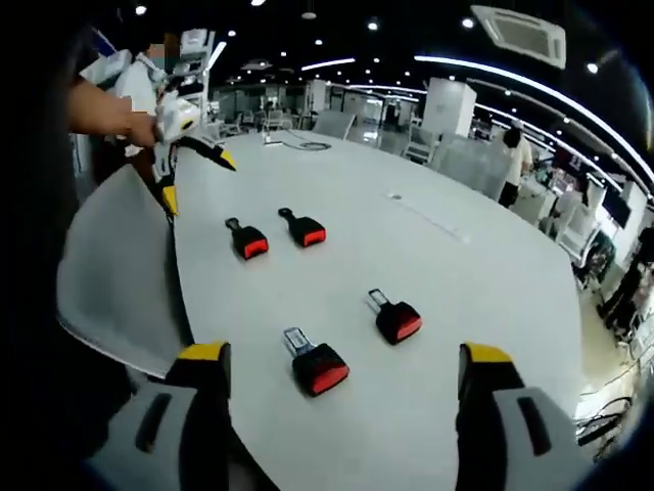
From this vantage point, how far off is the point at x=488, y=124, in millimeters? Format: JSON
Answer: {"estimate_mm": 4272}
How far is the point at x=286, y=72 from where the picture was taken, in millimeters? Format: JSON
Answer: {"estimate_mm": 4776}
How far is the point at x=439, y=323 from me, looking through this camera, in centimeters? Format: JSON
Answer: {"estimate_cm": 28.2}
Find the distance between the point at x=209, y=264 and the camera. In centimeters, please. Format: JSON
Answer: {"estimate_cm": 32.7}
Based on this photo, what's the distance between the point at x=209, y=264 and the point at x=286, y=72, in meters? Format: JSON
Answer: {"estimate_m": 7.105}
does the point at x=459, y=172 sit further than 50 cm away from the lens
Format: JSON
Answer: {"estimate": true}
